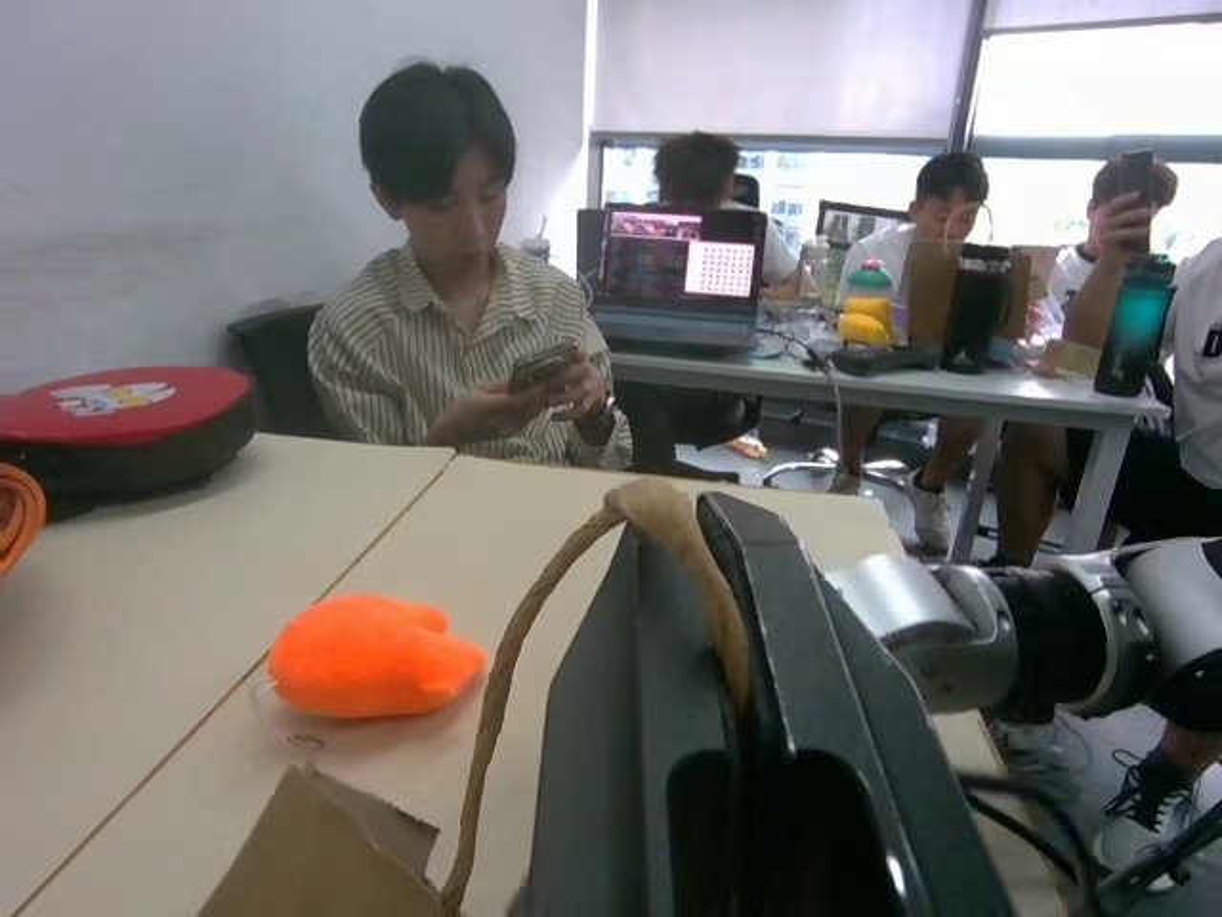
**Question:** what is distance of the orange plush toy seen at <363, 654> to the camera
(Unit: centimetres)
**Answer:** 39 cm

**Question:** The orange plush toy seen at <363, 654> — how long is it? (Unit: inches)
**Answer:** 4 in

